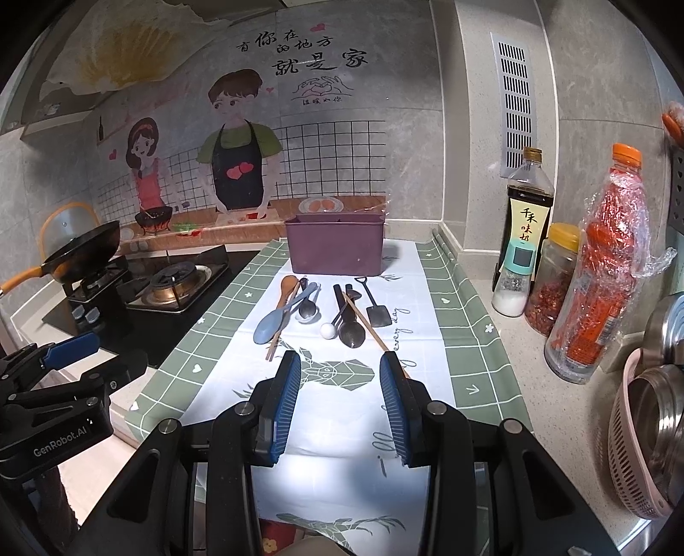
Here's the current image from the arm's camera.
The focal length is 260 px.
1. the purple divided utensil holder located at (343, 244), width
17.8 cm
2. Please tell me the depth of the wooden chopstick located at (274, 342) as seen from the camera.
34.6 cm
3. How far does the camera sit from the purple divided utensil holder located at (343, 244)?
47.9 cm
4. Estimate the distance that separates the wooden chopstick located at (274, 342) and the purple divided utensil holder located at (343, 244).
22.6 cm
